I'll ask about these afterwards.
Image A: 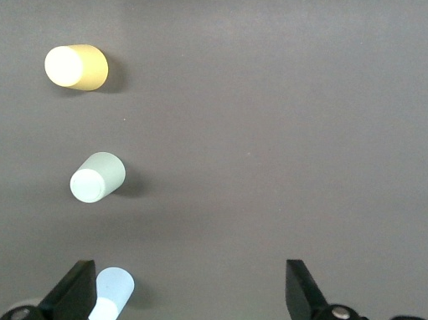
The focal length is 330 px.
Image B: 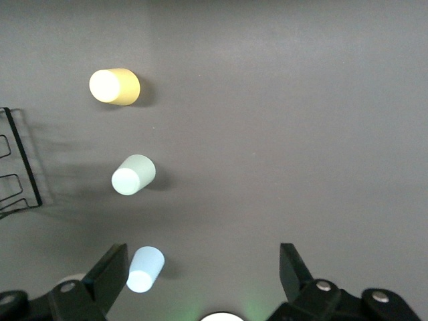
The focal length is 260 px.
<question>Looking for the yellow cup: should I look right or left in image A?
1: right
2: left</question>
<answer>2</answer>
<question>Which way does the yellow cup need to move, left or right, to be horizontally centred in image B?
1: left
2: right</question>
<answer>2</answer>
